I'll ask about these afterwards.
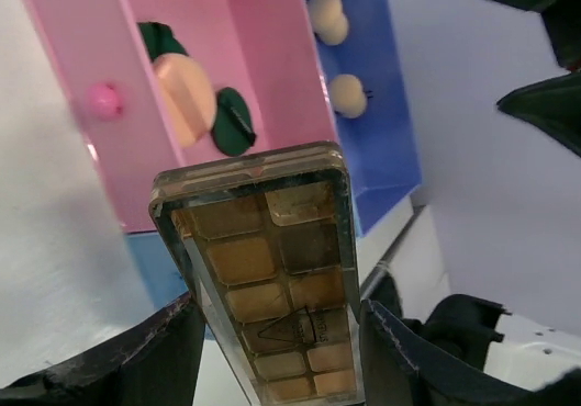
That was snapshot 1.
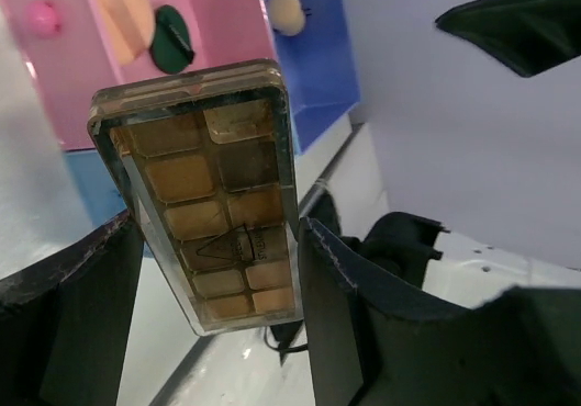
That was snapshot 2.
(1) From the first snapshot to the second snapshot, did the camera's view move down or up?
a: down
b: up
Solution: a
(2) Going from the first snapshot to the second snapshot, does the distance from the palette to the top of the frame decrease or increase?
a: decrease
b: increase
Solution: a
